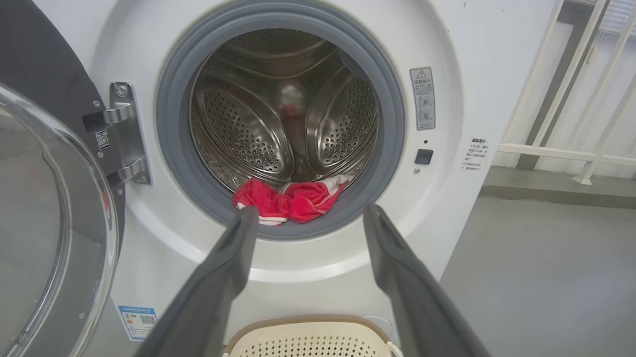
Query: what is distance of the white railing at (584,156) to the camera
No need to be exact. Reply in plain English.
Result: Maybe 132 centimeters.
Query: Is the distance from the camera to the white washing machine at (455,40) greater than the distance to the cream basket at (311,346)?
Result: no
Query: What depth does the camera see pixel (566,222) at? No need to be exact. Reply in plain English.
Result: The camera is 109 centimeters from pixel (566,222).
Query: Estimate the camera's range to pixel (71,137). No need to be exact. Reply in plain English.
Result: 17 centimeters.
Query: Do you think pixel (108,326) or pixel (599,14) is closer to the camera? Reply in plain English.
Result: Going with pixel (108,326).
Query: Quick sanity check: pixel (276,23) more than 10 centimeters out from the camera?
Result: yes
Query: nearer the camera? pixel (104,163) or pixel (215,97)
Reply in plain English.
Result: Pixel (104,163) is closest.
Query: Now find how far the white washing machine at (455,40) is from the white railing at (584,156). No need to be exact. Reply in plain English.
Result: 156 centimeters
